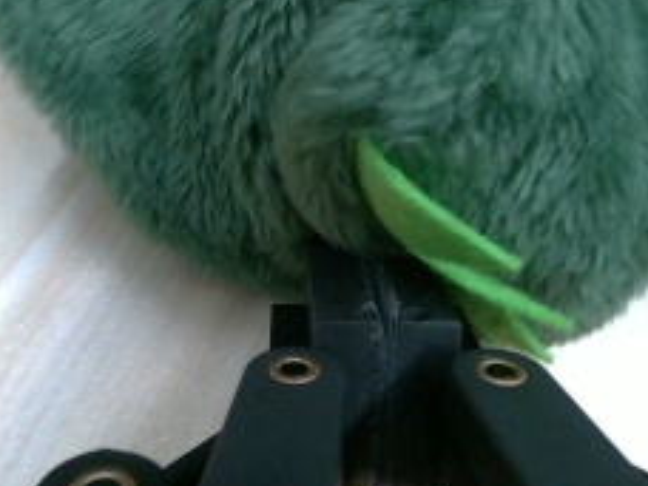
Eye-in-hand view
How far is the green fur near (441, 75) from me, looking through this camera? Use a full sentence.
In this image, the depth of the green fur near (441, 75) is roughly 71 millimetres.
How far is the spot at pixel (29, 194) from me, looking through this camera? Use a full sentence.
In this image, the depth of the spot at pixel (29, 194) is roughly 118 millimetres.
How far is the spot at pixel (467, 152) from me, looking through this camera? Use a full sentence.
In this image, the depth of the spot at pixel (467, 152) is roughly 71 millimetres.
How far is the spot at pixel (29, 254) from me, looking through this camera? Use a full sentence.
In this image, the depth of the spot at pixel (29, 254) is roughly 113 millimetres.
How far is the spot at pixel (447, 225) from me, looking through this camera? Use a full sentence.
In this image, the depth of the spot at pixel (447, 225) is roughly 74 millimetres.
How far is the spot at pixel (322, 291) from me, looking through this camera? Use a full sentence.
In this image, the depth of the spot at pixel (322, 291) is roughly 81 millimetres.
